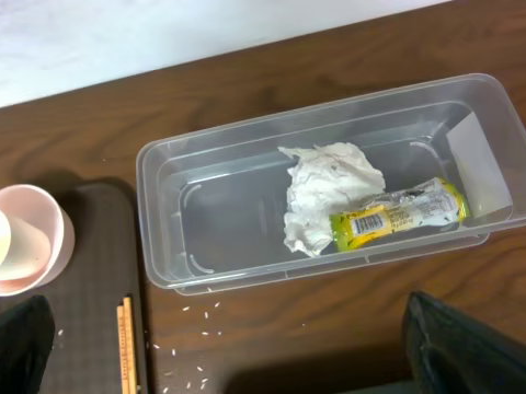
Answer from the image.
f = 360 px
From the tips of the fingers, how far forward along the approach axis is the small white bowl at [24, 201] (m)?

Around 0.287 meters forward.

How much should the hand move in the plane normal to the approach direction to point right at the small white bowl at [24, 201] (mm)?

The gripper should go 223 millimeters to the left and 102 millimeters down.

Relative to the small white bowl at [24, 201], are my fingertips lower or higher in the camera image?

In the camera image, the fingertips appear lower than the small white bowl at [24, 201].

